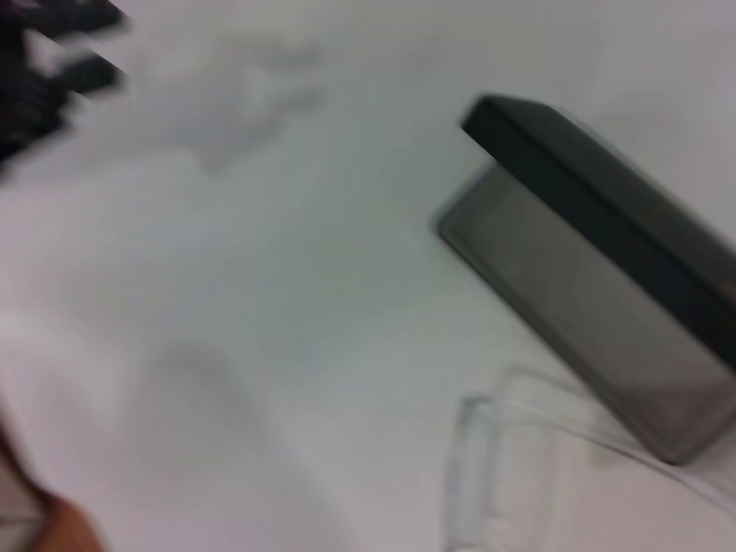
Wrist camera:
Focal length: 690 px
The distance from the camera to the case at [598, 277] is 32.2cm.
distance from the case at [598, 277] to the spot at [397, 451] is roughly 12.6cm
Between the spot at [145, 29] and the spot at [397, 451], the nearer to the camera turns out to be the spot at [397, 451].
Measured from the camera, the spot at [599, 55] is 34.9cm away.
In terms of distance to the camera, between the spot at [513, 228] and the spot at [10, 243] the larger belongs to the spot at [10, 243].
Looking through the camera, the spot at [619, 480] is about 30.3cm away.
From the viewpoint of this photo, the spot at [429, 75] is 38.1cm away.
